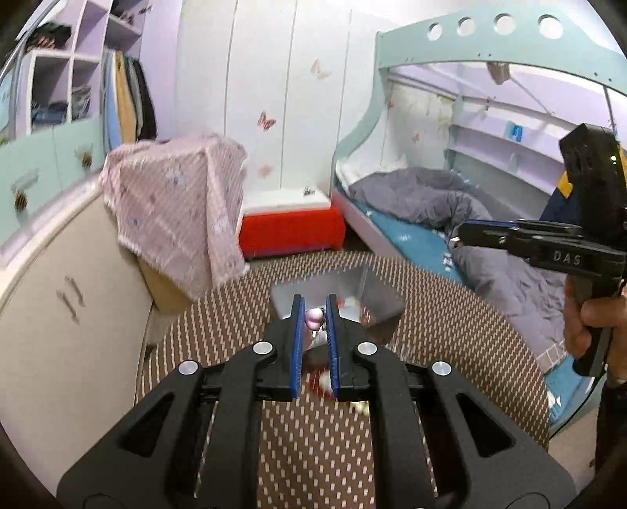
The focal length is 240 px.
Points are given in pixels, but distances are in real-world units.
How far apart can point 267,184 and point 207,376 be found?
65.94 inches

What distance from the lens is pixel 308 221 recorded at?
148.8cm

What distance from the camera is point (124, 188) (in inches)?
28.41

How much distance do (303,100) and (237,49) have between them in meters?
0.577

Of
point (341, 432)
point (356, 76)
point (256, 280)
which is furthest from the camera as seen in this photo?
point (356, 76)

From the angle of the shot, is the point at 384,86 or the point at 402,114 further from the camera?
the point at 402,114

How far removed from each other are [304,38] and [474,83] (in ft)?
4.626

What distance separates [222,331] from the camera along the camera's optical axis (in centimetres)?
29.2

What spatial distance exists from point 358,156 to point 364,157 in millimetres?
57

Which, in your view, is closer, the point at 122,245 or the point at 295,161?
the point at 122,245

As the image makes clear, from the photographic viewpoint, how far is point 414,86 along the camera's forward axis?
59.68 inches

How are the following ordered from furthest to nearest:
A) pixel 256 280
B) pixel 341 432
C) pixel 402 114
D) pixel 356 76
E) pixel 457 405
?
1. pixel 402 114
2. pixel 356 76
3. pixel 256 280
4. pixel 341 432
5. pixel 457 405

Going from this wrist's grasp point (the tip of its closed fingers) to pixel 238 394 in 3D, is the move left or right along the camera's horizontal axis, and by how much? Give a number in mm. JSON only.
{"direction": "left", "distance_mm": 20}

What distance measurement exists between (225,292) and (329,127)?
150.9 cm

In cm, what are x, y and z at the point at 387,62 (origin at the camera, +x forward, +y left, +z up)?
(124.5, -48.8, 120.9)

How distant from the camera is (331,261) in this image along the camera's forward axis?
0.444m

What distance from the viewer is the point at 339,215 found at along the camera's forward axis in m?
1.535

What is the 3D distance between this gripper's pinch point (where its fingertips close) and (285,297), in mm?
150

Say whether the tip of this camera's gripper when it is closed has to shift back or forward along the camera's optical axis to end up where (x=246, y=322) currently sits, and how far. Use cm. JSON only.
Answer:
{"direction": "forward", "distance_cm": 18.0}

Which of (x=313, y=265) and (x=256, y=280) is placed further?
(x=313, y=265)

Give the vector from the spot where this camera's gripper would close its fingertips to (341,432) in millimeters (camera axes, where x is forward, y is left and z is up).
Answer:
(57, -27, -158)

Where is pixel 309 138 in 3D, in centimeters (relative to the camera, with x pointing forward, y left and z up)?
(156.6, 3.7, 71.1)

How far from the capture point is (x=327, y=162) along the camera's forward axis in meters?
1.694

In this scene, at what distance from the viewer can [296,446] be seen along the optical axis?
0.172 meters

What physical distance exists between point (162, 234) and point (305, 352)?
2.954 feet

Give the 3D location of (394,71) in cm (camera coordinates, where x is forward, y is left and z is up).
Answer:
(138.3, -58.8, 125.7)

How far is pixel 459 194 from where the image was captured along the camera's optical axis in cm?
100.5
